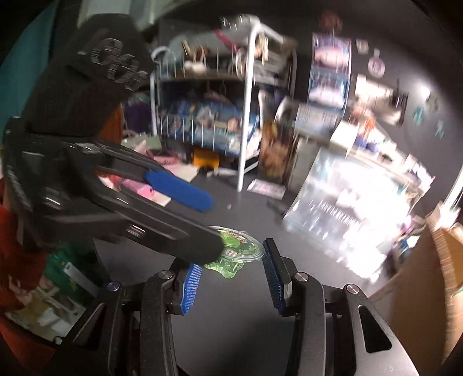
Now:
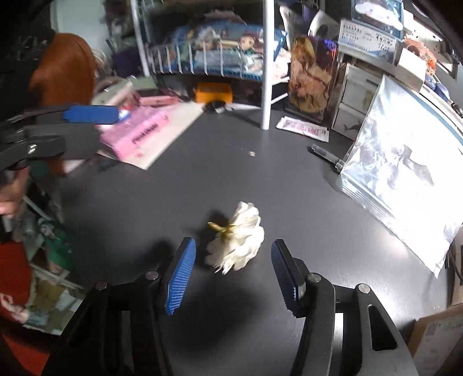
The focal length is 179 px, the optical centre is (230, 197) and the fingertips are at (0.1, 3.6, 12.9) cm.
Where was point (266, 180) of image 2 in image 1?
[236, 223]
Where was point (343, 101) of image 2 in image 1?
[295, 168]
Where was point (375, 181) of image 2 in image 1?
[309, 222]
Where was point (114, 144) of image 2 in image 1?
[137, 189]
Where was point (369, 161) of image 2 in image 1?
[305, 209]
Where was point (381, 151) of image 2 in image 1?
[315, 202]
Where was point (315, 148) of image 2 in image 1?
[271, 203]
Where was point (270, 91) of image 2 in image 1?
[243, 165]
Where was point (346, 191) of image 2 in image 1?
[289, 231]
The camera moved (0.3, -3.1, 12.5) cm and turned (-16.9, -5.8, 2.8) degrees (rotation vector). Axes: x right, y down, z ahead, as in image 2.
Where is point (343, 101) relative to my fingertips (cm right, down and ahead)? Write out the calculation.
In image 1: (295, 168)
Lens distortion: too large to triangulate
Estimated depth: about 20.8 cm
Right of the camera: about 17.7 cm
Down from the camera: about -15.1 cm
Offset = (right, down, depth) - fingertips = (17.7, -15.1, 20.8) - (0.1, 3.6, 12.9) = (17.6, -18.7, 7.9) cm
Would closing now pinch that exact spot? no
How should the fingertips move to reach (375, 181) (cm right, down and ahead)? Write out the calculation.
In image 1: (309, 222)
Lens distortion: too large to triangulate
Estimated depth: about 15.7 cm
Right of the camera: about 16.8 cm
Down from the camera: about -1.8 cm
Offset = (right, down, depth) - fingertips = (16.8, -1.8, 15.7) - (0.1, 3.6, 12.9) = (16.7, -5.4, 2.8) cm
Would closing now pinch that exact spot? no
